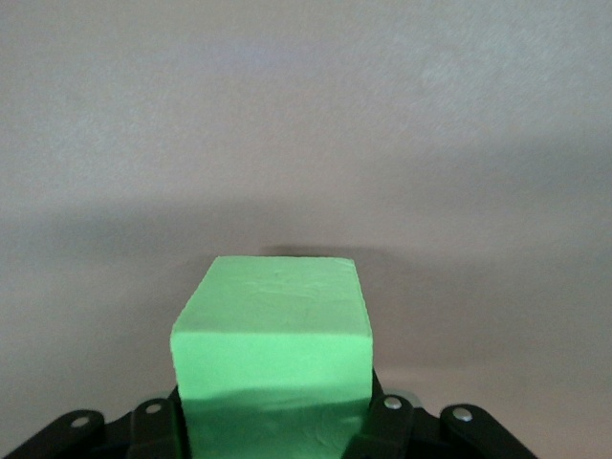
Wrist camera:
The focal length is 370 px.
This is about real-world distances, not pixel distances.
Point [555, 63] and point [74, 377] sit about 12.0 inches from each other.
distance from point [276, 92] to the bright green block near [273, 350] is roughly 4.8 inches
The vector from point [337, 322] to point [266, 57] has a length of 5.0 inches.
